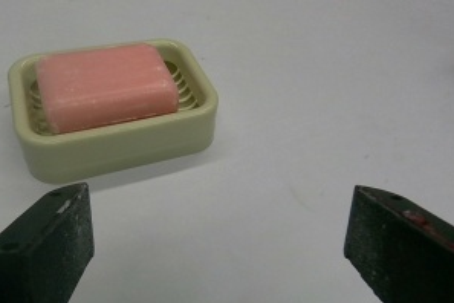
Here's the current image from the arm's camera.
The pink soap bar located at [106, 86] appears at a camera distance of 18.7 cm.
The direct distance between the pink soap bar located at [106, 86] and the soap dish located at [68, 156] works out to 4.5 cm.
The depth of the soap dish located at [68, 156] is 18.5 cm.
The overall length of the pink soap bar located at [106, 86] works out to 7.3 cm.
